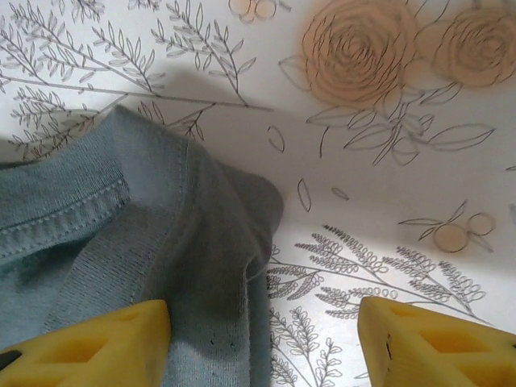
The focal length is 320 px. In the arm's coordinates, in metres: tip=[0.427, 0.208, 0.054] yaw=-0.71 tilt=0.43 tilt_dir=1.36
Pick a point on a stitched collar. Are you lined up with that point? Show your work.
Stitched collar: pixel (64, 214)
Spot straight below the gripper: (282, 274)
Error right in the image ~ -0.081 m
Error up in the image ~ 0.027 m
Image right, in the arm's axes = (cos(yaw), sin(yaw)) = (cos(-0.71), sin(-0.71)) = (0.758, -0.652)
Image up, in the arm's axes = (-sin(yaw), cos(yaw)) = (0.652, 0.758)
Move = error right * image right + error up * image up = -0.081 * (0.758, -0.652) + 0.027 * (0.652, 0.758) = (-0.044, 0.073) m
New position = tip + move = (0.427, 0.208) + (-0.044, 0.073) = (0.383, 0.281) m
Length of the move = sqrt((-0.044)**2 + 0.073**2) = 0.085 m
Lined up (within 0.02 m)? 0.085 >= 0.02, so no
